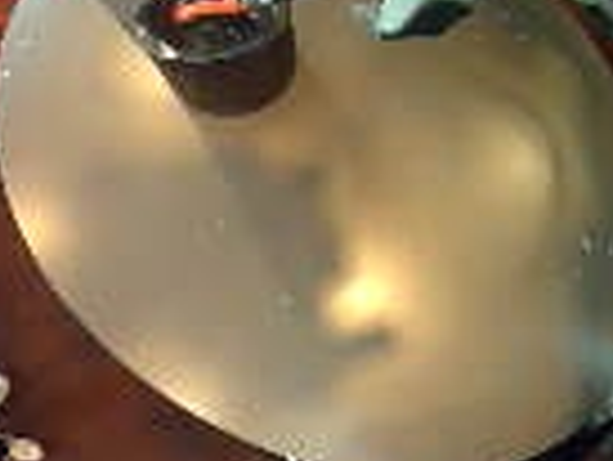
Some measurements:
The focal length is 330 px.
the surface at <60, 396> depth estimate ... 89.9 centimetres
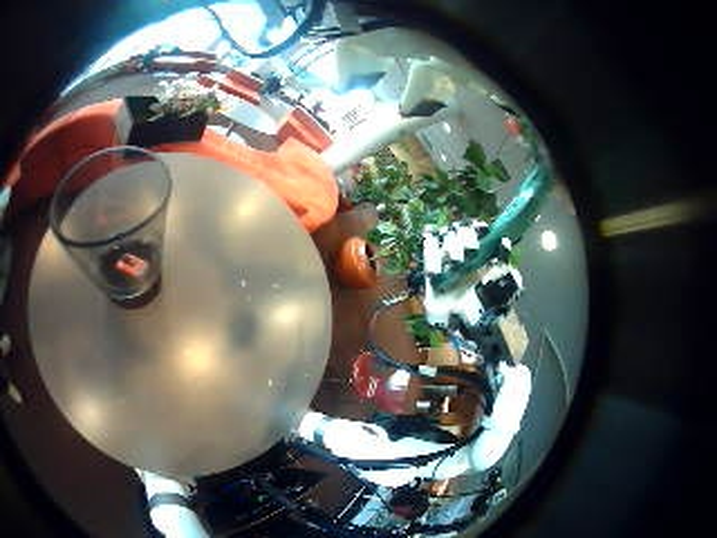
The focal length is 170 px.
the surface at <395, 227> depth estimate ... 87.5 centimetres
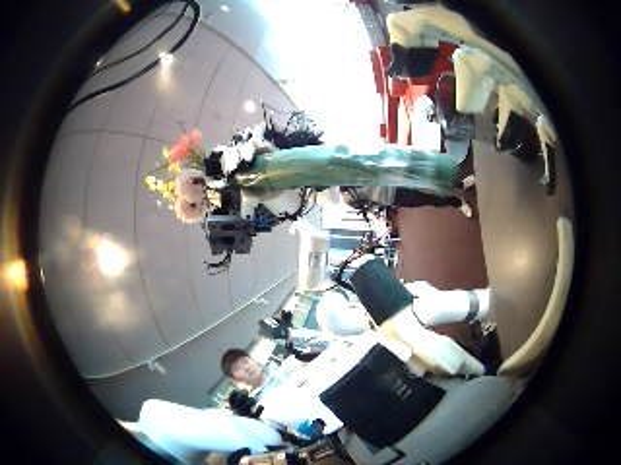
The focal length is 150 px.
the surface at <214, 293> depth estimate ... 174.7 centimetres
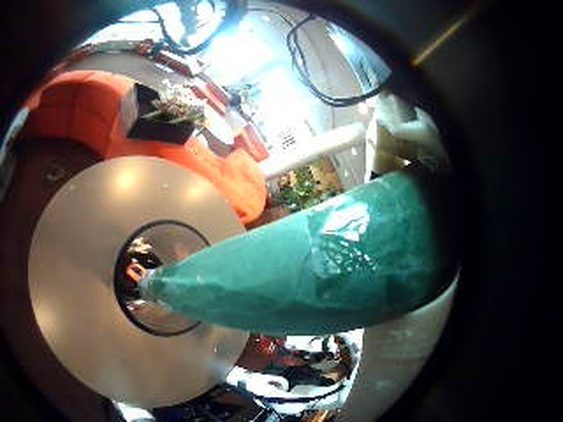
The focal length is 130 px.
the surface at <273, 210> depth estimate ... 387.7 centimetres
